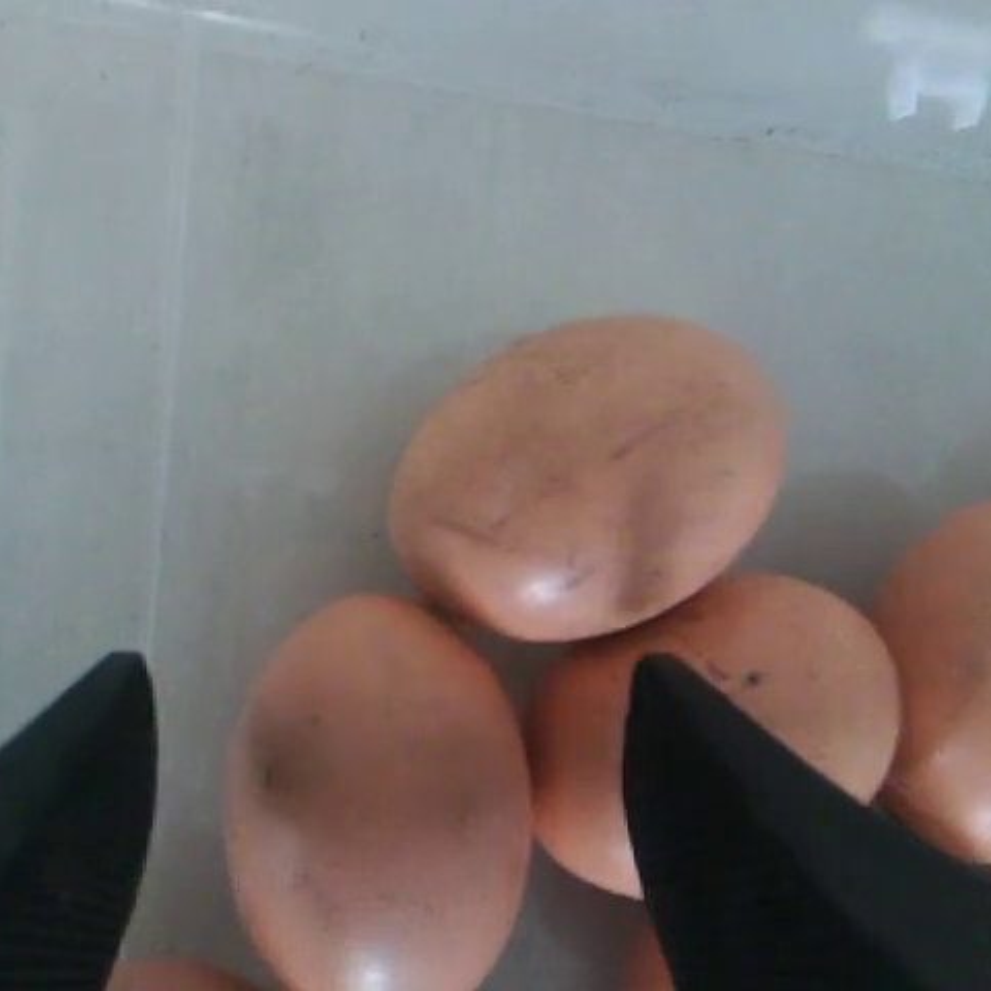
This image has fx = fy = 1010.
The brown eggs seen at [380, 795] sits 1 centimetre from the gripper's fingertips.
